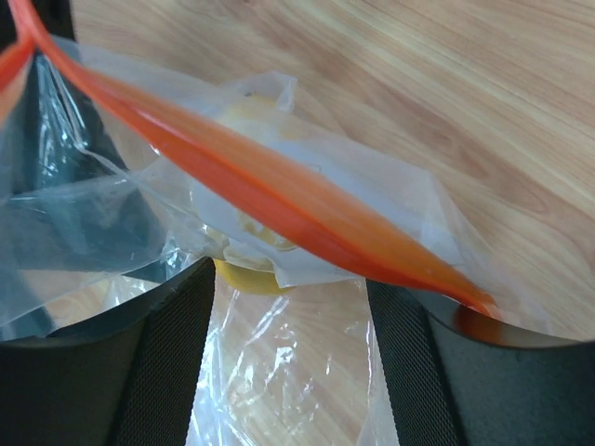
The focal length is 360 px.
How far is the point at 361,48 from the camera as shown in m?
0.182

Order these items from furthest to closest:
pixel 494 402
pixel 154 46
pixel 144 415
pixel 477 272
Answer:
pixel 154 46 > pixel 477 272 > pixel 144 415 > pixel 494 402

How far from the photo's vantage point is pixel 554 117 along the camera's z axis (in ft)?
0.489

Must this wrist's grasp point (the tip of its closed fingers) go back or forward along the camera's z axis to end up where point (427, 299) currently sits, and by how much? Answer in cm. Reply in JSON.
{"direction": "back", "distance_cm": 5.1}

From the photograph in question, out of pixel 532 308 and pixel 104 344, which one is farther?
pixel 532 308

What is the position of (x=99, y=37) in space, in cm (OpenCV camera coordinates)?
(-14.2, -13.4, 25.9)

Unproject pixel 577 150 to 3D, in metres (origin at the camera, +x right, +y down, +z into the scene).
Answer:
(0.117, -0.029, 0.146)

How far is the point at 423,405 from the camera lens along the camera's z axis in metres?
0.088

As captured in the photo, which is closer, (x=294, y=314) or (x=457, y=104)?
(x=457, y=104)

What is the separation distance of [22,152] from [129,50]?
0.526 ft

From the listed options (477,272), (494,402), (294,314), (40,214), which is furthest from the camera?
(294,314)

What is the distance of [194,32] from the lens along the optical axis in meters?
0.224

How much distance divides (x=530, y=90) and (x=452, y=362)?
13.6cm

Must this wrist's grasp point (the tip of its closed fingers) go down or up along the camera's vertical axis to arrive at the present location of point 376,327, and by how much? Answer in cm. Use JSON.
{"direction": "down", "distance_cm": 2.0}

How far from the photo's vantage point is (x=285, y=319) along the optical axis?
196 millimetres

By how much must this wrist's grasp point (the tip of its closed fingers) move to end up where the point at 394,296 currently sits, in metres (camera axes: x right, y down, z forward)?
(0.033, 0.004, -0.035)

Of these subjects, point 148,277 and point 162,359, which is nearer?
point 162,359

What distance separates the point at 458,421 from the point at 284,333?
13.3 cm

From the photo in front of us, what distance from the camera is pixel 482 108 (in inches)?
6.30

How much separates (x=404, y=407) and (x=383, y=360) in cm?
2.6

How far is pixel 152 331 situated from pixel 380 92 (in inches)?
5.92

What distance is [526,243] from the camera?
0.152 metres

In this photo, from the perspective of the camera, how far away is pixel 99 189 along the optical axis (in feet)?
0.440

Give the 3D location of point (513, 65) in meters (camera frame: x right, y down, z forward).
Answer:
(0.096, -0.068, 0.155)

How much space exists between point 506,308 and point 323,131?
0.393 ft

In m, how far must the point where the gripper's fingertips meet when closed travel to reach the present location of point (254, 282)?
0.034

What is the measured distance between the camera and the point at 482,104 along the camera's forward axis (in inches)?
6.29
